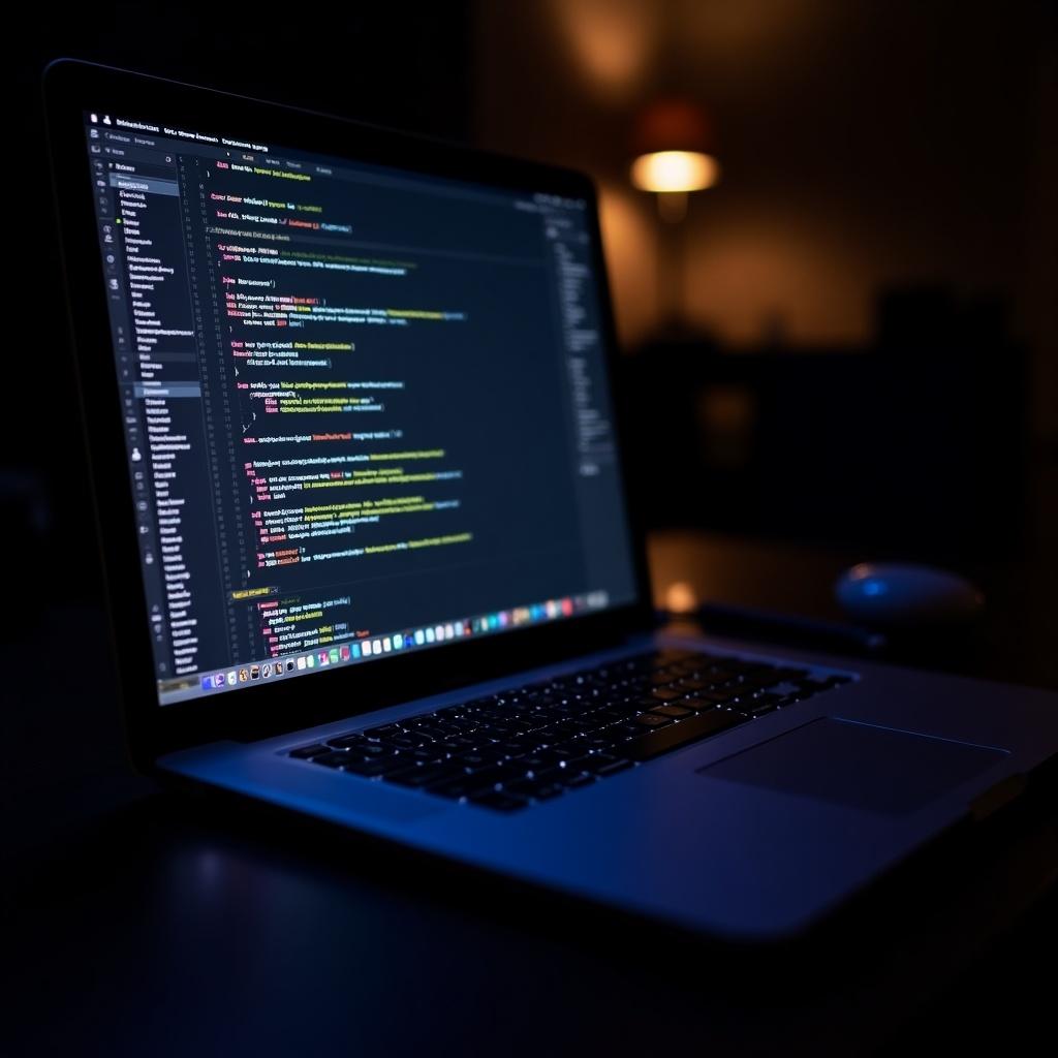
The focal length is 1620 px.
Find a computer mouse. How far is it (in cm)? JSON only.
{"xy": [907, 596], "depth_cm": 82.2}
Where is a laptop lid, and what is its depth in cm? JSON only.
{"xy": [332, 404], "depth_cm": 66.8}
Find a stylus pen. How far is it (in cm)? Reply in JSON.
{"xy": [784, 628], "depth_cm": 86.1}
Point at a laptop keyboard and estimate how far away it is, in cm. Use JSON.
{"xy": [567, 725], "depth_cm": 62.7}
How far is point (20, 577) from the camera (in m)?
0.888
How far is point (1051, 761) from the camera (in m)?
0.602
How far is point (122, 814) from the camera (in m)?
0.589
